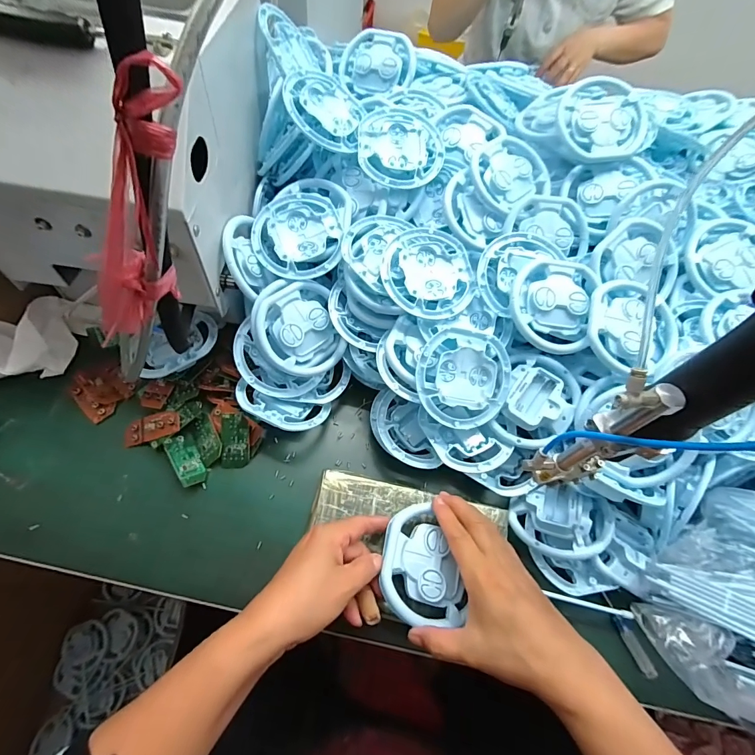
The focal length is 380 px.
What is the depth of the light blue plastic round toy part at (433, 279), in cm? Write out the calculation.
Edges: (380, 275), (474, 275)
Actual span across the line of sight ~ 10.3 cm
Span in the image = 474 - 380 = 94 px
Depth = focal length * actual span / span in the image = 380 * 10.3 / 94 = 41.6 cm
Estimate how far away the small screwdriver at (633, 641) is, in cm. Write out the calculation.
Edges: (610, 593), (649, 679)
Actual span across the line of sight ~ 9.3 cm
Span in the image = sqrt((649 - 610)**2 + (679 - 593)**2) = 94 px
Depth = focal length * actual span / span in the image = 380 * 9.3 / 94 = 37.6 cm
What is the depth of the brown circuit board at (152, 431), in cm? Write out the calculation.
Edges: (124, 436), (180, 419)
Actual span across the line of sight ~ 6.3 cm
Span in the image = sqrt((180 - 124)**2 + (436 - 419)**2) = 59 px
Depth = focal length * actual span / span in the image = 380 * 6.3 / 59 = 40.6 cm
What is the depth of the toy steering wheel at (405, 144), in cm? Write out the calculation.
Edges: (357, 148), (444, 149)
Actual span across the line of sight ~ 10.3 cm
Span in the image = sqrt((444 - 357)**2 + (149 - 148)**2) = 87 px
Depth = focal length * actual span / span in the image = 380 * 10.3 / 87 = 45.0 cm
